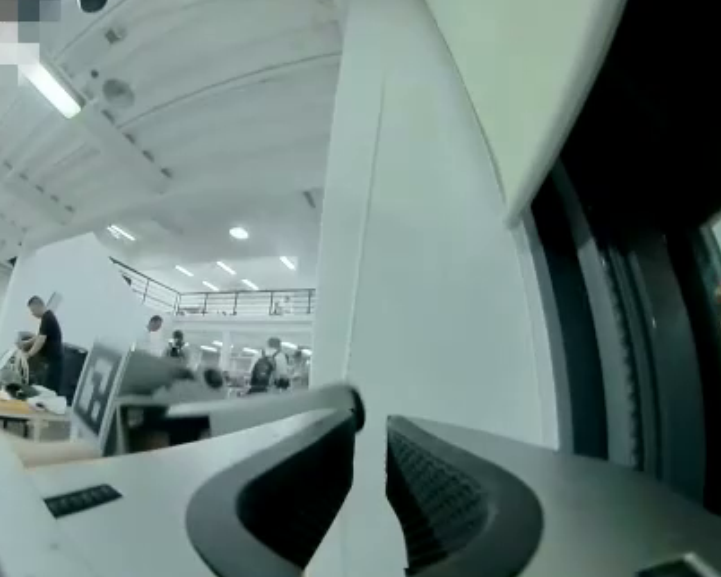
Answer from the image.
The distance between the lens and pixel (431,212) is 30 cm.
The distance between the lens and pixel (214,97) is 137 cm.
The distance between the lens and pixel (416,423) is 9 cm.
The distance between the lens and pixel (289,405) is 12 cm.
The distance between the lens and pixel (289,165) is 185 cm.
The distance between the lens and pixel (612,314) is 17 cm.
